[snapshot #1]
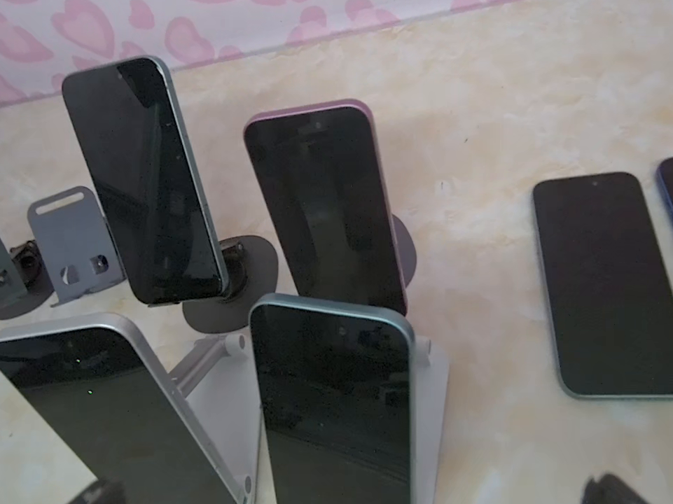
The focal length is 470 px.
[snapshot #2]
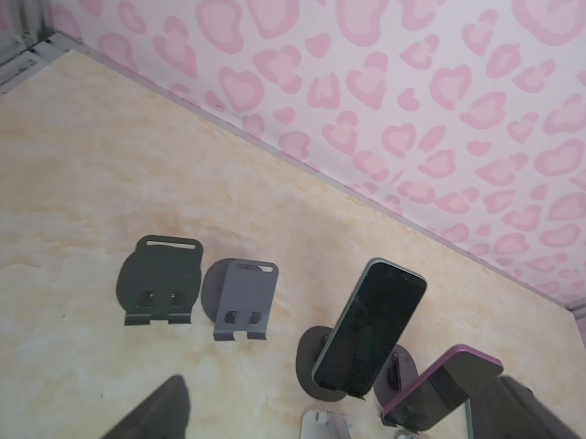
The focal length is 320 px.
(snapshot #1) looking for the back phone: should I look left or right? Right
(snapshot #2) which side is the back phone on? Right
